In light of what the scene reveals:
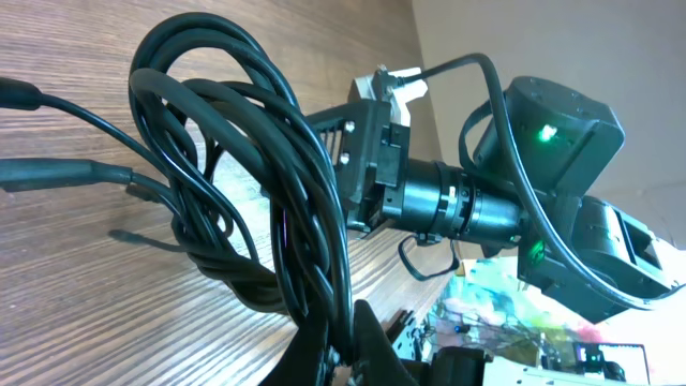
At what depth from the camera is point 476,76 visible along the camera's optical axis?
2.695 ft

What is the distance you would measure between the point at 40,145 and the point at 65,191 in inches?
1.27

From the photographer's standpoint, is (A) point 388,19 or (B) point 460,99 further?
(B) point 460,99

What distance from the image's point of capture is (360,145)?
20.3 centimetres

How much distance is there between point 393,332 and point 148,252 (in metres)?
0.405

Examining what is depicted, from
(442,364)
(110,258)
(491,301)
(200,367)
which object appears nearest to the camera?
(110,258)

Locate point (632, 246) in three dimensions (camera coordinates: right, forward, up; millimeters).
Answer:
(197, 235, -36)

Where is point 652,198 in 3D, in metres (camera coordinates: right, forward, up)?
(0.624, 0.694, -0.010)

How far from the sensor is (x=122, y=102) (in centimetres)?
26.7

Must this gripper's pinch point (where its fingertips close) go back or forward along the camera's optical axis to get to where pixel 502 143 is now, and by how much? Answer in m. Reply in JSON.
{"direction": "forward", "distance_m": 0.108}

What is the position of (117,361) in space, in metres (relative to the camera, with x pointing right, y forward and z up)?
(-0.159, 0.241, -0.118)

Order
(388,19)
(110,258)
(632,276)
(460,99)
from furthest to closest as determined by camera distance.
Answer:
(460,99) → (388,19) → (110,258) → (632,276)

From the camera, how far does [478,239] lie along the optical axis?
257 millimetres

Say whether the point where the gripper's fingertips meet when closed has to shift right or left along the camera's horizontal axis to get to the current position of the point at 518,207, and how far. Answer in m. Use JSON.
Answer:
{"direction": "right", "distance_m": 0.127}

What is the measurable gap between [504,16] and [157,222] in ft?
2.700

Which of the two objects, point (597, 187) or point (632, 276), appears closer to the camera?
point (632, 276)

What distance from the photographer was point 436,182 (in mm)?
243

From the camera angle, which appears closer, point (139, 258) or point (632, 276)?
point (632, 276)

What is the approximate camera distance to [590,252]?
22.0cm

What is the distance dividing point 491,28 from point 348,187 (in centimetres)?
77.5

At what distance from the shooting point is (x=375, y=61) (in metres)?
0.648

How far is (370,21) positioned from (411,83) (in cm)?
44.6

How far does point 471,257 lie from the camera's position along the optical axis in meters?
0.935

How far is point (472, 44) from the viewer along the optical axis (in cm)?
81.3

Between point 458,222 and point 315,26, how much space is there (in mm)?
384

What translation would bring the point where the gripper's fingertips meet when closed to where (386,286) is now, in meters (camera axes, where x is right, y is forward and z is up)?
(0.071, 0.479, -0.120)

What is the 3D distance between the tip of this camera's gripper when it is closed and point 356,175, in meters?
0.110
